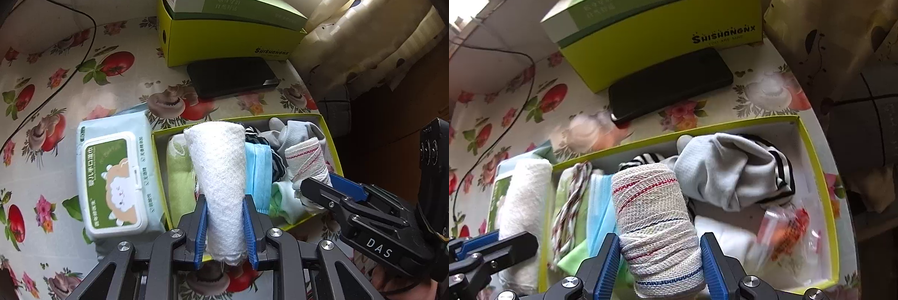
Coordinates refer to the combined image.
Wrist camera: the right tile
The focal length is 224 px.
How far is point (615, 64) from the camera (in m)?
0.275
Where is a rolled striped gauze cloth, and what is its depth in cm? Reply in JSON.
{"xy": [655, 225], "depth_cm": 11.1}
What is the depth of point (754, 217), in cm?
16.6
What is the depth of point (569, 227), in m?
0.195
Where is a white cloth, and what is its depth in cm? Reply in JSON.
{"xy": [731, 243], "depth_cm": 14.6}
